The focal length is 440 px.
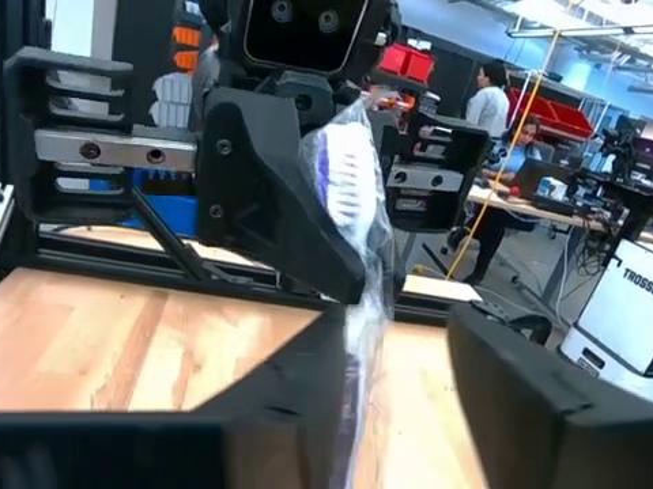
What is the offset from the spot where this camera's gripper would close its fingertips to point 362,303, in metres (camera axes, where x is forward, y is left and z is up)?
(0.008, 0.007, 0.003)

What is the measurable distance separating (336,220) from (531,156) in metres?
2.979

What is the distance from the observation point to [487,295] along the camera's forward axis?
9.777 feet

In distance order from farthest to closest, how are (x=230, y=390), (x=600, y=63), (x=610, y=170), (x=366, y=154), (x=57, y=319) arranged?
1. (x=600, y=63)
2. (x=610, y=170)
3. (x=57, y=319)
4. (x=366, y=154)
5. (x=230, y=390)

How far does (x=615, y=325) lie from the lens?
2.251 m

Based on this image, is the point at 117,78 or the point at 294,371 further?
the point at 117,78

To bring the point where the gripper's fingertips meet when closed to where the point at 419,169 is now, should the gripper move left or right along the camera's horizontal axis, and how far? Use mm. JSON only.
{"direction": "right", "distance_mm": 25}

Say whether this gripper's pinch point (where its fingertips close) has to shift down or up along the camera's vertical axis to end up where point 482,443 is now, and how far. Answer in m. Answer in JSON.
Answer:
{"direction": "down", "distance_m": 0.020}

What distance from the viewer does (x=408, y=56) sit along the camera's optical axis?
208.6cm

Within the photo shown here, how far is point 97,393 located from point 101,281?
205 millimetres

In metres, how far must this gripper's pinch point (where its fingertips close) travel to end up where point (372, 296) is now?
0.012

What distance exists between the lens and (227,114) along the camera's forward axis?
146mm

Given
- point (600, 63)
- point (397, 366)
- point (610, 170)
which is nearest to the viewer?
point (397, 366)

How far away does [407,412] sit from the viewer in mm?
502

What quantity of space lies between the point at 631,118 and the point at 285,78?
5.686 meters

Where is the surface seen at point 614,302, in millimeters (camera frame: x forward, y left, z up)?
(2276, -1560, -314)

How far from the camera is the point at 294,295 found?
2.155 feet

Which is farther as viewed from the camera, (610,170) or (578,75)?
(578,75)

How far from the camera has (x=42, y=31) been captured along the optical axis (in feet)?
1.569

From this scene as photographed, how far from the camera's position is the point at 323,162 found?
0.441ft

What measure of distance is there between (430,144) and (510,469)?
149 millimetres

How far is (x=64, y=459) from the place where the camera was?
0.120 ft

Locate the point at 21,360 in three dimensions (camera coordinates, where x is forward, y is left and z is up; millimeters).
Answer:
(437, 293, -112)

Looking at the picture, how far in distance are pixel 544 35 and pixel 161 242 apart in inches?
206.31

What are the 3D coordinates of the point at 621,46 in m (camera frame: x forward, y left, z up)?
(4.420, -3.107, 2.089)

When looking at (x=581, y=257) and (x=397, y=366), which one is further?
(x=581, y=257)

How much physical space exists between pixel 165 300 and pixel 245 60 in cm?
46.6
